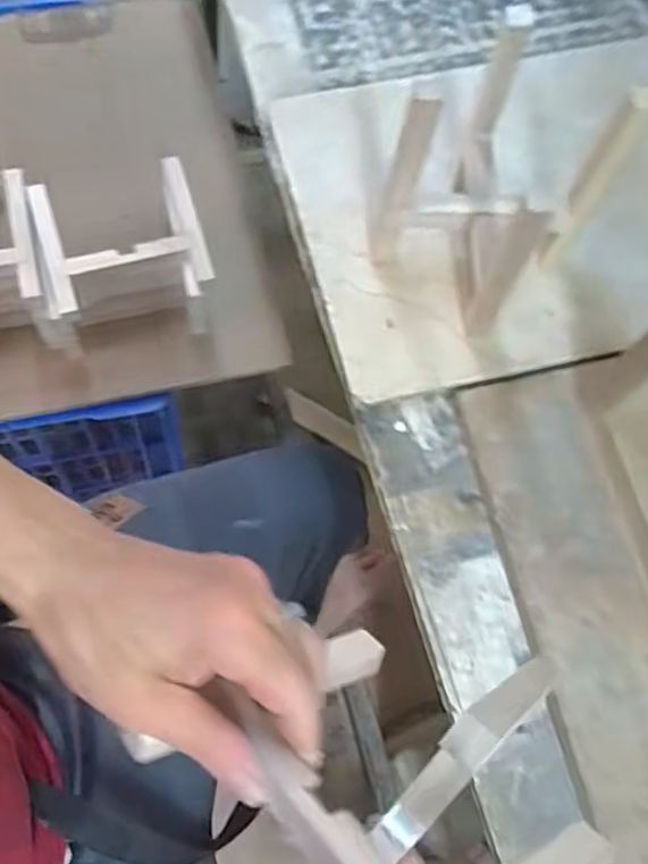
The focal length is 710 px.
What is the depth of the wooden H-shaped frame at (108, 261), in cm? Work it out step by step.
Edge pixels: (40, 258), (202, 225)
Physical size ≈ 17.0 cm
Size in the image = √((202 − 40)² + (258 − 225)²) = 165 px
Depth = focal length × physical size ÷ size in the image = 710 × 17.0 ÷ 165 = 73.2 cm
